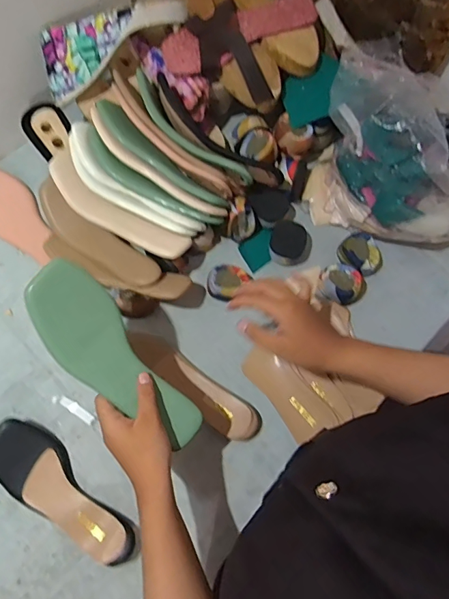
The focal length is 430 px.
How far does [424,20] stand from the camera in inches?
24.38

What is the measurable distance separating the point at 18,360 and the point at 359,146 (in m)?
0.564

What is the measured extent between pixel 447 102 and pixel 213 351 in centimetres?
49.2

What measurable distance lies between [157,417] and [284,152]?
1.420 ft

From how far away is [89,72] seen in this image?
60.9 centimetres

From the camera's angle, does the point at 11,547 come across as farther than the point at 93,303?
Yes

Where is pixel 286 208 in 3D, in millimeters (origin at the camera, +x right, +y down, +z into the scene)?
(92, -136, 643)

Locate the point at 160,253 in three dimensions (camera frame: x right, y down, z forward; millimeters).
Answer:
(-88, -63, 587)

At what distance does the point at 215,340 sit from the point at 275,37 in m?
0.457

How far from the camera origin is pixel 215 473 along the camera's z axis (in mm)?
567

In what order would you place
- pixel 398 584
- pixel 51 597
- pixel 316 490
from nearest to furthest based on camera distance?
1. pixel 398 584
2. pixel 316 490
3. pixel 51 597

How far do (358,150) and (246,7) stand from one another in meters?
0.297

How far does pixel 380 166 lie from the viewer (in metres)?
0.557

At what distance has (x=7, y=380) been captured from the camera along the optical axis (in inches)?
24.26

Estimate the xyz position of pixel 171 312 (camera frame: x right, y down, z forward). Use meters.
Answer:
(-0.078, 0.019, 0.633)

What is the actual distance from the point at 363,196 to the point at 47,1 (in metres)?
0.518

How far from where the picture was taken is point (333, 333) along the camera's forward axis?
47.4cm

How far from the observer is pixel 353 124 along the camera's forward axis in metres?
0.600

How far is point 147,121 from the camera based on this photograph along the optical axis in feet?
1.966

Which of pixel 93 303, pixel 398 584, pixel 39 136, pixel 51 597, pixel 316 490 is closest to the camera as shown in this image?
pixel 398 584

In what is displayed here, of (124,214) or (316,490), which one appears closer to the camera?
(316,490)

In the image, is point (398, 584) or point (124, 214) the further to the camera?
point (124, 214)

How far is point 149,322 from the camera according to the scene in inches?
24.82
